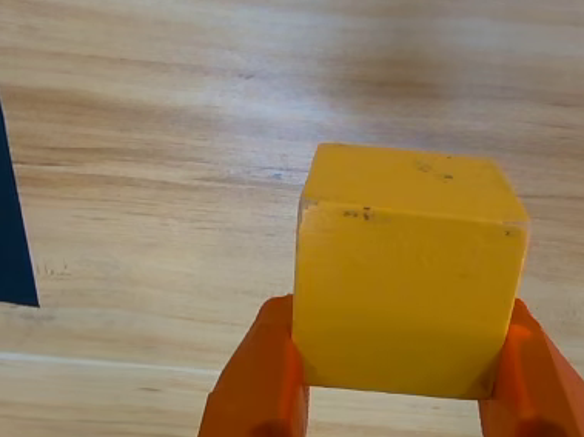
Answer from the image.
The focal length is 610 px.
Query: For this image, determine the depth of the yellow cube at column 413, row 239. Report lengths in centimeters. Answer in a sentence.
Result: In this image, the depth of the yellow cube at column 413, row 239 is roughly 11.2 centimeters.
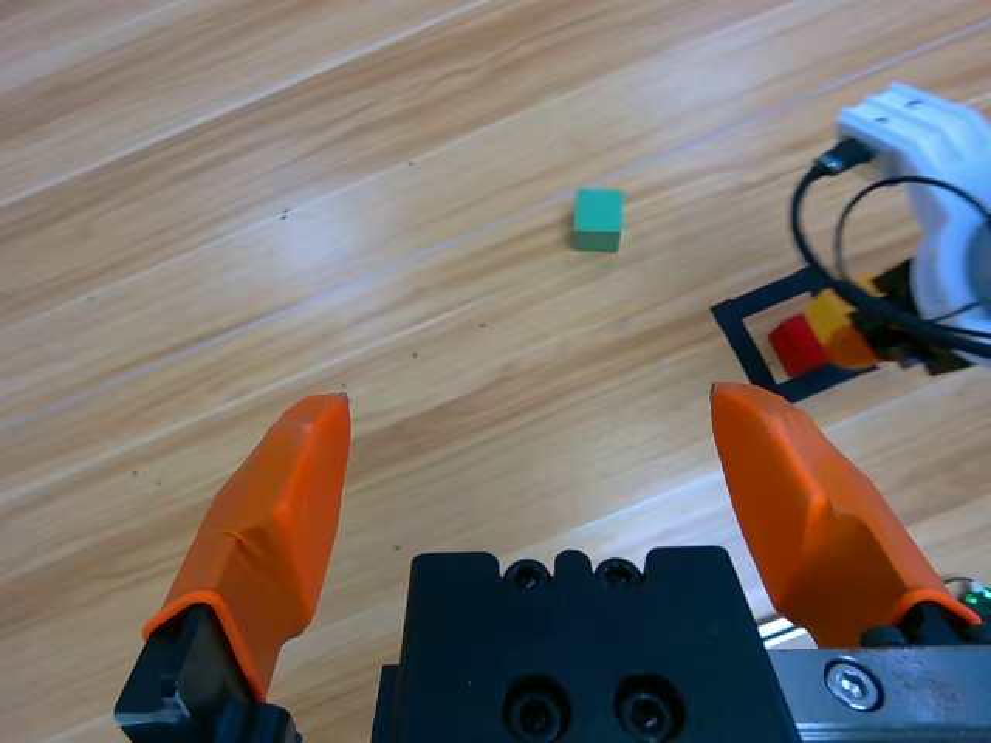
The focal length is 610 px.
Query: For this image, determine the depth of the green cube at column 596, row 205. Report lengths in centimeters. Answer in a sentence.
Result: In this image, the depth of the green cube at column 596, row 205 is roughly 52.3 centimeters.
